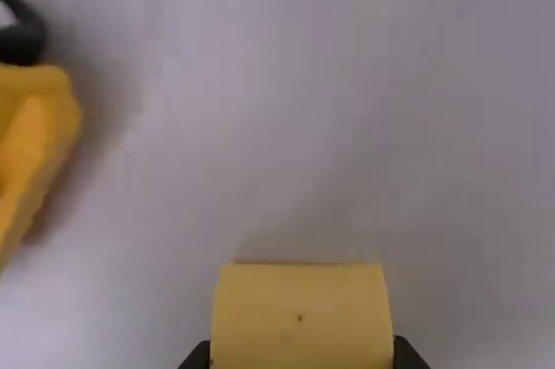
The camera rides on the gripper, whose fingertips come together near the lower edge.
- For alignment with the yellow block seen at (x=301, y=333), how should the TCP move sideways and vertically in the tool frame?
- 0.000 metres to the right; 0.017 metres up
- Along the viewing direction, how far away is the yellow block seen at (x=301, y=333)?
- approx. 0.079 metres
